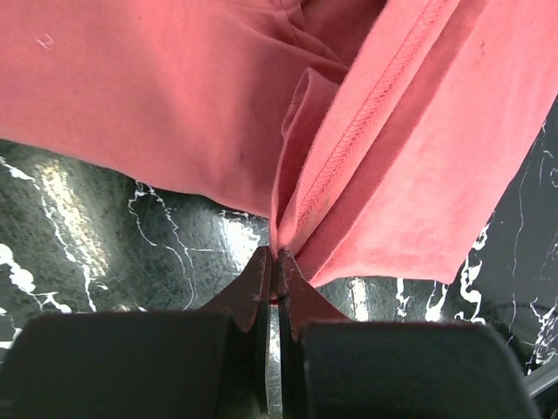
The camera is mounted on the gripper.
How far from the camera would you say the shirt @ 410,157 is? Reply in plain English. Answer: About 19.2 centimetres.
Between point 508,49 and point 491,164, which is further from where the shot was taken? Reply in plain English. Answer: Looks like point 491,164.
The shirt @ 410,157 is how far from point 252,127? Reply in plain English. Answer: It comes to 9.2 centimetres.
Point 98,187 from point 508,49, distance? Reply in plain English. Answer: It comes to 23.7 centimetres.
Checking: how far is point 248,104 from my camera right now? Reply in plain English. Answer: Approximately 16.4 centimetres.
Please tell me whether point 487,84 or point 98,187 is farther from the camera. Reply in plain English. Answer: Point 487,84 is further.
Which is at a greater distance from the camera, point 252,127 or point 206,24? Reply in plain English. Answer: Looks like point 252,127.
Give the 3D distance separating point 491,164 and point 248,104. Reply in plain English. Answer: Looks like 17.3 centimetres.
